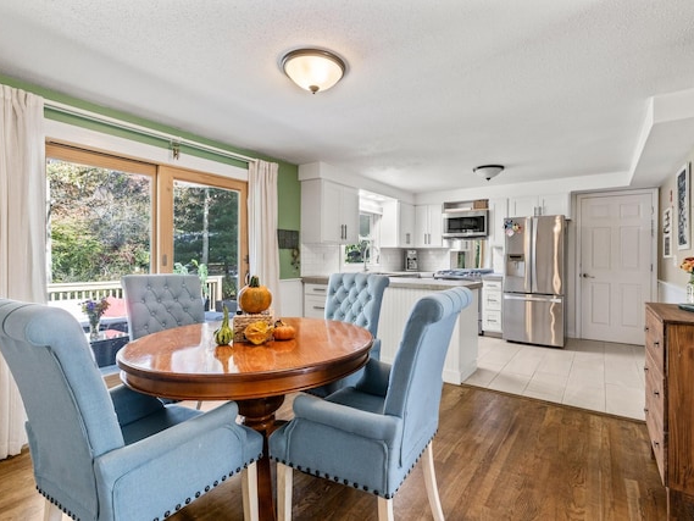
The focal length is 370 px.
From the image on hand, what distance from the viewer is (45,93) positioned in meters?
2.48

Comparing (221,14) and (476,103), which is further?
(476,103)

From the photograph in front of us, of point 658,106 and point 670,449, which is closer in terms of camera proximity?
point 670,449

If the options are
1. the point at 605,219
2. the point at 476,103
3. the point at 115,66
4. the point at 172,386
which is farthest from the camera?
the point at 605,219

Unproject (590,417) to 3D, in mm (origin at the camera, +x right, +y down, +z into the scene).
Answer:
(1770, 1140, 2569)

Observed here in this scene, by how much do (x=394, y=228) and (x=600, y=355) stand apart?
10.7 feet

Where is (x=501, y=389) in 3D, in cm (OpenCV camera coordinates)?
(135, 113, 313)

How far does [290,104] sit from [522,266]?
3.75 metres

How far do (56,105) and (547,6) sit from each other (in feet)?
9.50

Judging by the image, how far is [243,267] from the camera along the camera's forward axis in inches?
152

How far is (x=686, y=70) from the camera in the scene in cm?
202

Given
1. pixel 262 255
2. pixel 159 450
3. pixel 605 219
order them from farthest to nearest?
pixel 605 219, pixel 262 255, pixel 159 450

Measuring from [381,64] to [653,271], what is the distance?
4707 millimetres

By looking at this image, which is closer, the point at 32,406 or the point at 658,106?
the point at 32,406

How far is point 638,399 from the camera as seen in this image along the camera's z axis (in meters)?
2.85

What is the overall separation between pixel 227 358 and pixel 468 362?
2655mm

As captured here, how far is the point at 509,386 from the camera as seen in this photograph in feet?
10.6

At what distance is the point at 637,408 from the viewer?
2.69 meters

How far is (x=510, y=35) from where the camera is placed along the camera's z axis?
5.79ft

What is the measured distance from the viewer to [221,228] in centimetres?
371

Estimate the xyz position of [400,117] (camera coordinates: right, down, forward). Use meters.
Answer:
(0.43, -1.12, 2.86)

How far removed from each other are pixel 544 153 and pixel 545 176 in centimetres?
122

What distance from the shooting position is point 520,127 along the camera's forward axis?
3021mm
